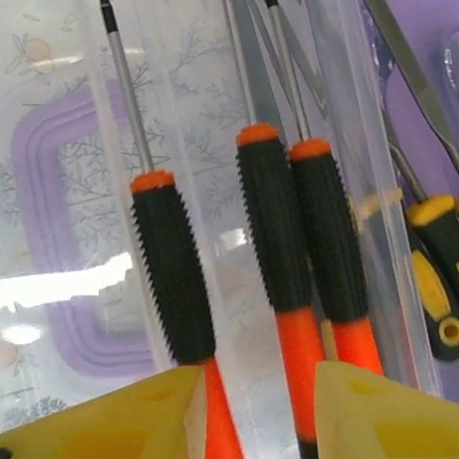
- Which half of the photo should I crop off to keep the orange-collared screwdriver at 323,204, right or left?
- Left.
- If the orange-and-black screwdriver at 166,238 were moved slightly leftward in the frame, would it get farther from the orange-collared screwdriver at 323,204 in the image?
- Yes.
